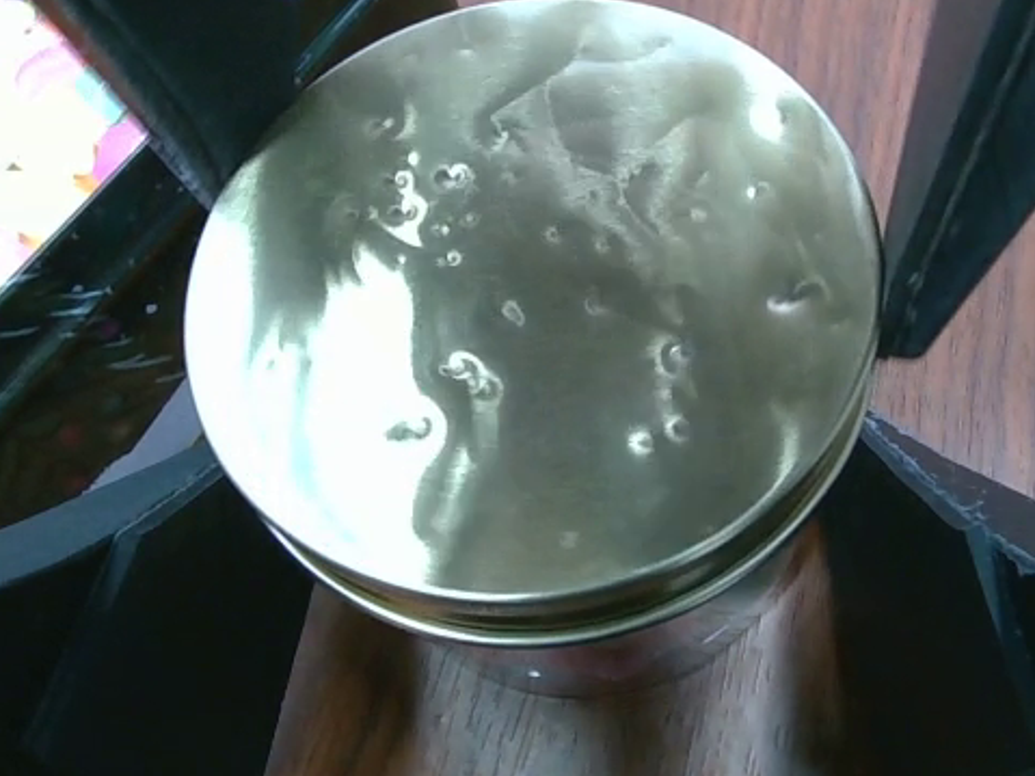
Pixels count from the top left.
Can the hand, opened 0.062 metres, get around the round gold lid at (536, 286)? no
